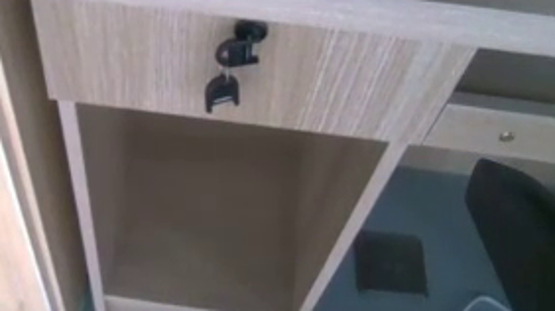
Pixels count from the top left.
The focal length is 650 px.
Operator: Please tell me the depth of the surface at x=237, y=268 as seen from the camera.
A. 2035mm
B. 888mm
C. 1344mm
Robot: B
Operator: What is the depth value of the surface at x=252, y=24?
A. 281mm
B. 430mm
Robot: B
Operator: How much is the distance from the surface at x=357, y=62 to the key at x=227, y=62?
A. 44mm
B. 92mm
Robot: B
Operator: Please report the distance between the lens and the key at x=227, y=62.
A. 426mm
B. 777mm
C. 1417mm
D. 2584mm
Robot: A
